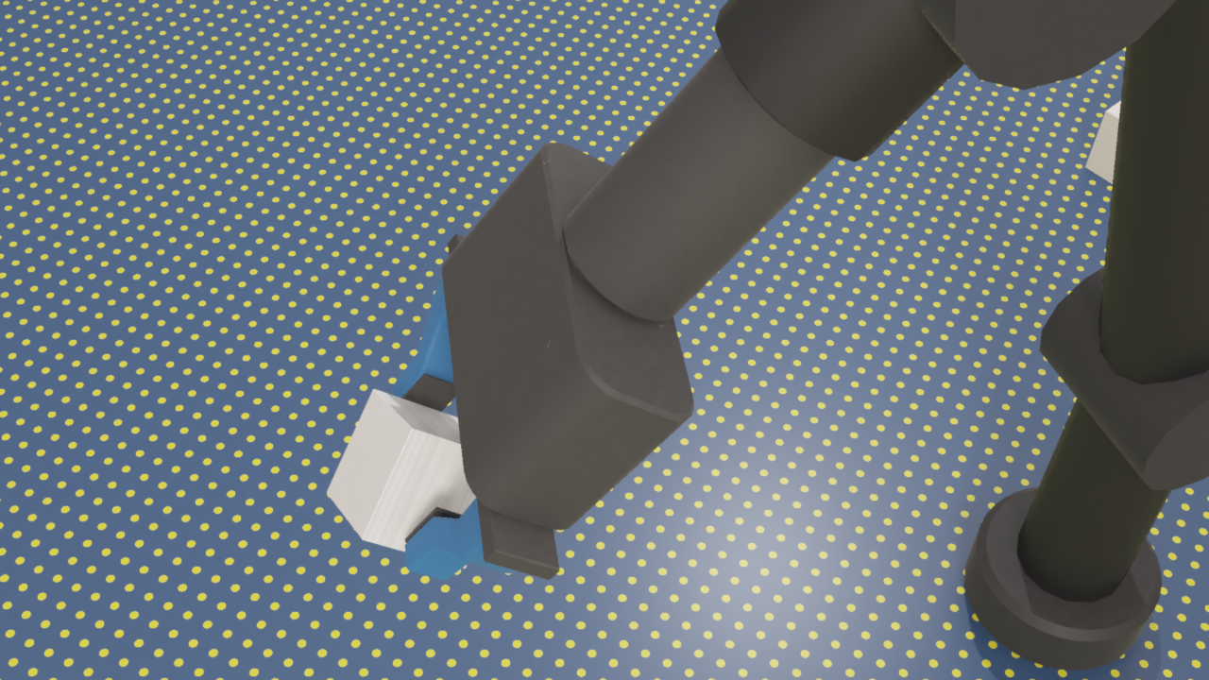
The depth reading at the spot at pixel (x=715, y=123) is 14.6 inches.
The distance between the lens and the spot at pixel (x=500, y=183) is 37.2 inches.
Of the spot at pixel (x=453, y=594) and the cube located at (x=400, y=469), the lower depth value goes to the cube located at (x=400, y=469).
